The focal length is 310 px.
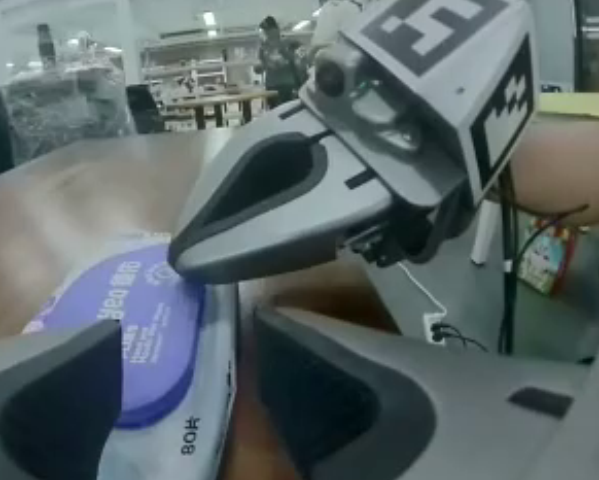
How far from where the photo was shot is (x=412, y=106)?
136 mm

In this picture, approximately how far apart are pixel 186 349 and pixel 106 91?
4.880ft

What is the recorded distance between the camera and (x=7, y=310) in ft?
0.516

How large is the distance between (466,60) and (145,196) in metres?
0.354

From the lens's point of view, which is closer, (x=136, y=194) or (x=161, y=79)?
(x=136, y=194)

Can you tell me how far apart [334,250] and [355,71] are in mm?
85

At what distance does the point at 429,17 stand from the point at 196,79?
4727mm

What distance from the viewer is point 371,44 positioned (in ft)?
0.453

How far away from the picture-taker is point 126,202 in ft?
1.094

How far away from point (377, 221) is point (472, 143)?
50 mm

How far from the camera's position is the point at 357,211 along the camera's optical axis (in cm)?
13.8

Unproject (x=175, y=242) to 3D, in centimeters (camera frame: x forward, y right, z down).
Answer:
(14.4, -5.9, 0.3)

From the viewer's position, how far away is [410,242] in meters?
0.165

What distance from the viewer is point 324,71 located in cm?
14.9

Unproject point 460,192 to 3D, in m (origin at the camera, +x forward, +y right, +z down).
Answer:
(0.137, 0.070, -0.018)

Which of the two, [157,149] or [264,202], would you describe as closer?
[264,202]

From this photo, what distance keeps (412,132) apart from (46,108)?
1.458 m

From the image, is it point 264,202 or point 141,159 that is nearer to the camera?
point 264,202

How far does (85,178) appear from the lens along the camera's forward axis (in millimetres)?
410

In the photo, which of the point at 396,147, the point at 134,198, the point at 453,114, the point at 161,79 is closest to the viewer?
the point at 453,114

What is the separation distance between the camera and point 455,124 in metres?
0.113

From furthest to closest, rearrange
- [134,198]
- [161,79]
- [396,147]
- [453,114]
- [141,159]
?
[161,79]
[141,159]
[134,198]
[396,147]
[453,114]

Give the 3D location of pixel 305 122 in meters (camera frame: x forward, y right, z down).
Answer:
(0.164, 0.006, -0.062)
